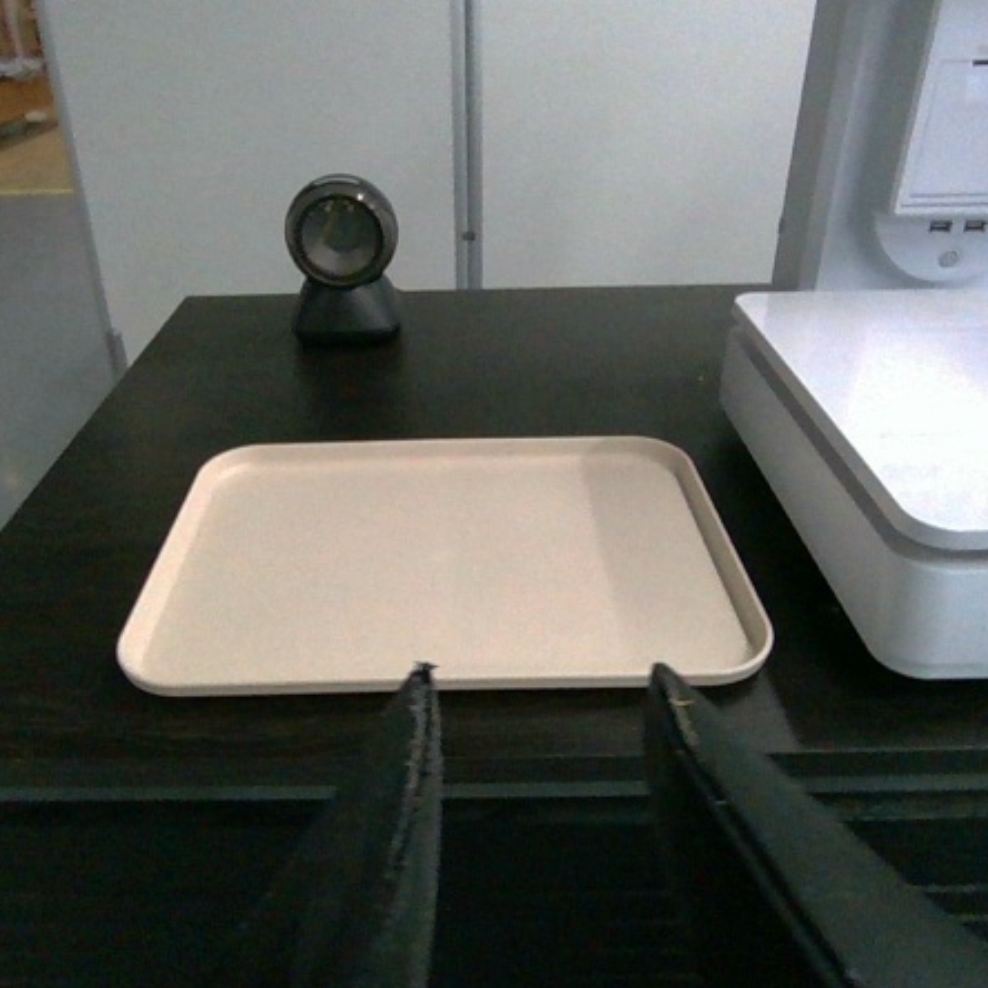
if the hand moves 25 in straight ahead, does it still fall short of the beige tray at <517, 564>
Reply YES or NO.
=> NO.
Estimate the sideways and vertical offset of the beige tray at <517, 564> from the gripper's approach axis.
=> Right: 1.0 in / down: 8.4 in.
